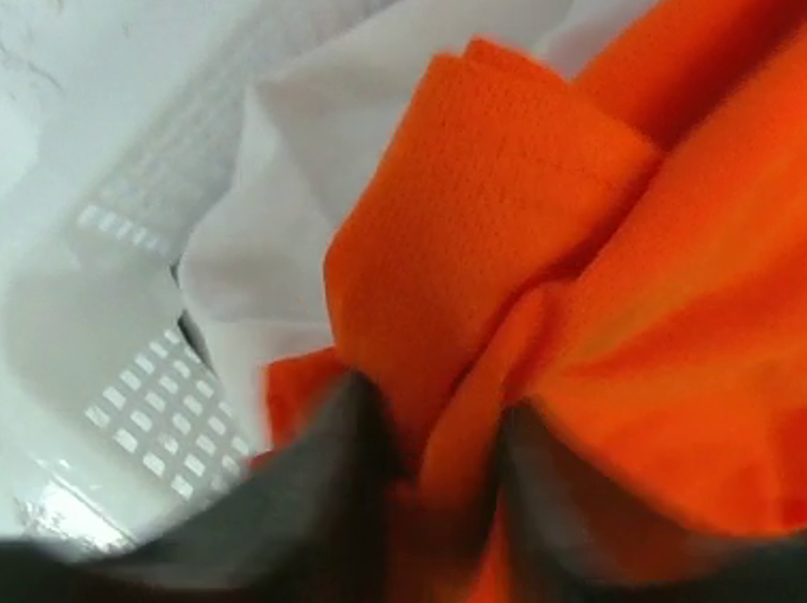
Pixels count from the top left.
(1) how far ahead along the gripper direction is the cloth @ <705, 249>
Reply in plain English.
Solution: The gripper's remaining advance to be level with the cloth @ <705, 249> is 0.4 inches.
(2) Which way, and how far, should the hand shift sideways to be centered on the cloth @ <705, 249>? Reply in plain English.
Solution: To be in line with the cloth @ <705, 249>, the fingertips should slide 1.8 inches to the right.
